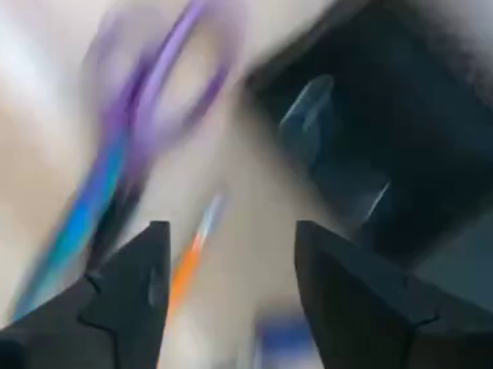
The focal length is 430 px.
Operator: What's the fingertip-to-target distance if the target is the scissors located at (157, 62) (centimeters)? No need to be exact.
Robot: 14 centimeters
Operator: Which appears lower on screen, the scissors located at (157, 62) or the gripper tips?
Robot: the gripper tips
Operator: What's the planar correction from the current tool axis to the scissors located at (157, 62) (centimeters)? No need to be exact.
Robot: 3 centimeters to the left, 3 centimeters up
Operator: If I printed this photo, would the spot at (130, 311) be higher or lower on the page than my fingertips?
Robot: lower
